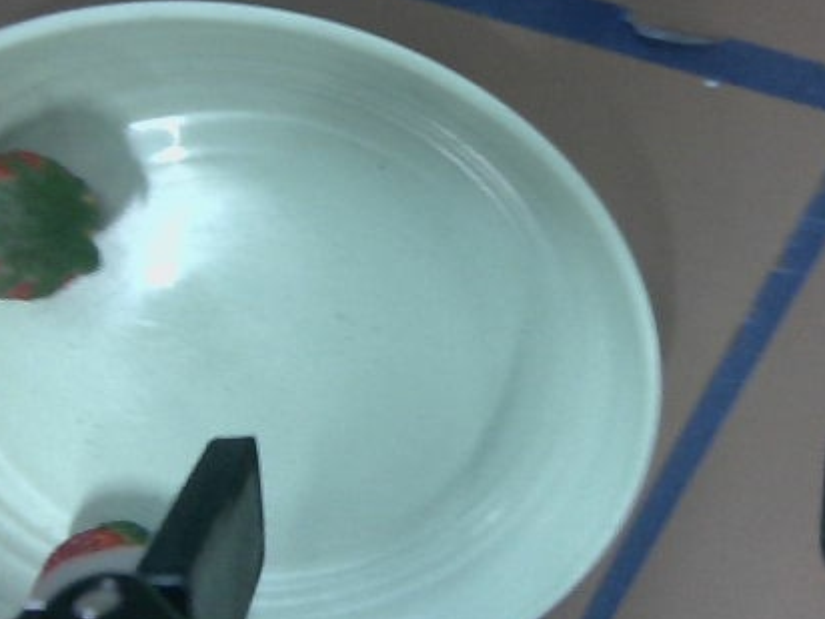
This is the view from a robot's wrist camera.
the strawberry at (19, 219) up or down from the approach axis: Up.
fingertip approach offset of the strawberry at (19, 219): 0.035 meters.
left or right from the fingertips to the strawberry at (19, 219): Left.
